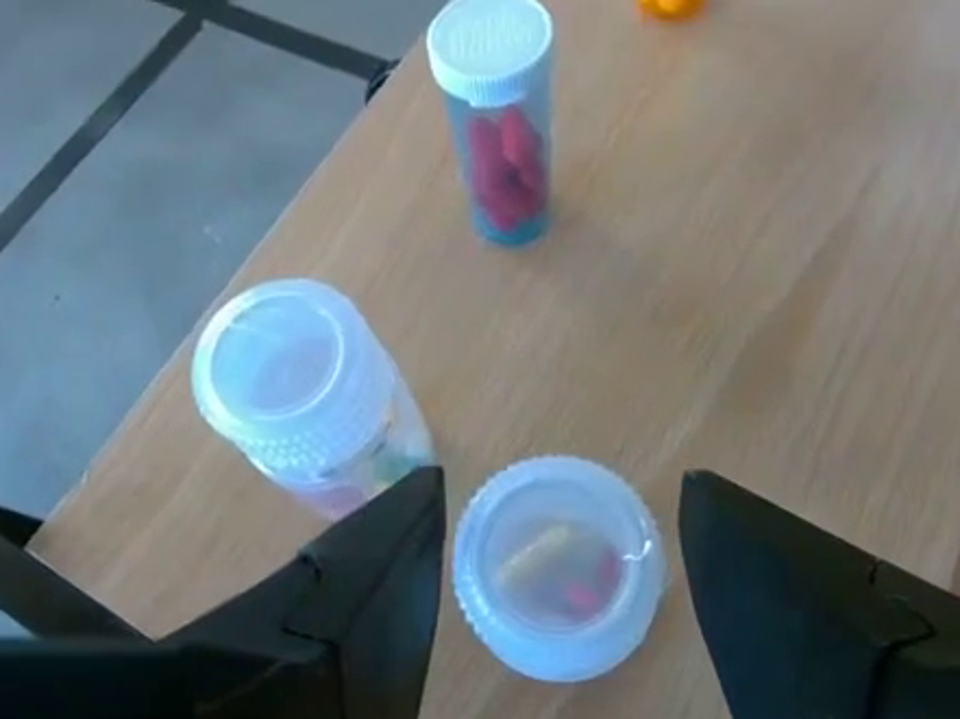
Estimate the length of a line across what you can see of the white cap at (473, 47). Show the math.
Real span ≈ 2.5 cm
Opposite edges: (427, 47), (551, 47)
Span in the image = 551 - 427 = 124 px
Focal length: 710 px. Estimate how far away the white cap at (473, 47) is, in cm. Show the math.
Distance from the camera = focal length · real span / span in the image = 710 · 2.5 / 124 = 14.3 cm
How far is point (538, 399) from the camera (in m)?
0.174
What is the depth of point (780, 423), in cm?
16.6
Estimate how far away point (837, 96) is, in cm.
20.1
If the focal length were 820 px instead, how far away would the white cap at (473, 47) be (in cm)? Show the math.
Distance from the camera = focal length · real span / span in the image = 820 · 2.5 / 124 = 16.5 cm
